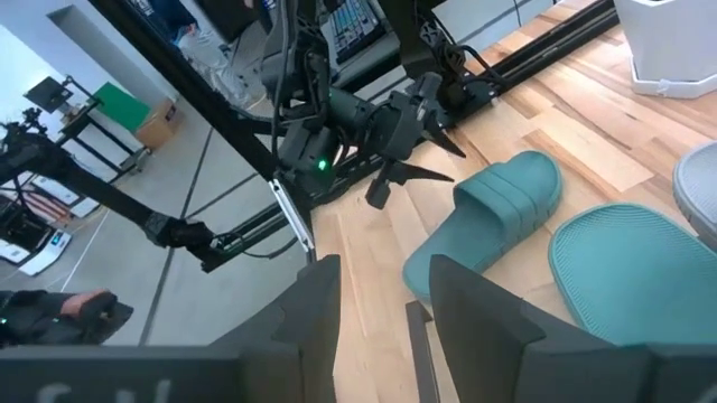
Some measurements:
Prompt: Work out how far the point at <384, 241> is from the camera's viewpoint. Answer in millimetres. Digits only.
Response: 596

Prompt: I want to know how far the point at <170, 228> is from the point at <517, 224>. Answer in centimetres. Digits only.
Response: 63

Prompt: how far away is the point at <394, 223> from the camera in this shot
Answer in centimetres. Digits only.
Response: 61

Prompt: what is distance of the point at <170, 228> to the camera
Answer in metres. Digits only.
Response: 0.73

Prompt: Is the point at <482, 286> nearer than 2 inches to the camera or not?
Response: no

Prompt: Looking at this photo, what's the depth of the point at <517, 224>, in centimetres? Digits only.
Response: 44

